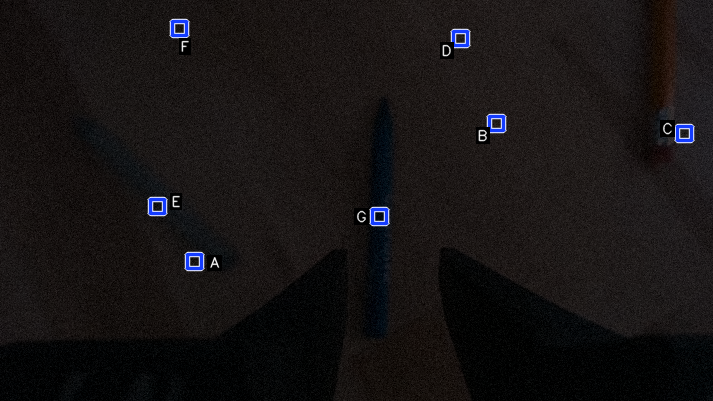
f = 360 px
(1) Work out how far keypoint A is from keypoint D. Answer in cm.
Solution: 13.9 cm
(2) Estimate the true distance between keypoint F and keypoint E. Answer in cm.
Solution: 7.8 cm
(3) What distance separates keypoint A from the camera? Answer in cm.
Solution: 13.4 cm
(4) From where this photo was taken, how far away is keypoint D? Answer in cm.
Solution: 15.1 cm
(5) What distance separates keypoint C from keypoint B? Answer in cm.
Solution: 7.4 cm
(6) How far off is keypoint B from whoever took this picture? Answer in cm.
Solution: 14.3 cm
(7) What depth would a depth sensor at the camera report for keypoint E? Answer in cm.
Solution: 13.8 cm
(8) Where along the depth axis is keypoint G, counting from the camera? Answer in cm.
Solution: 13.3 cm
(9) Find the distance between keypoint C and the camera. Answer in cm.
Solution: 14.1 cm
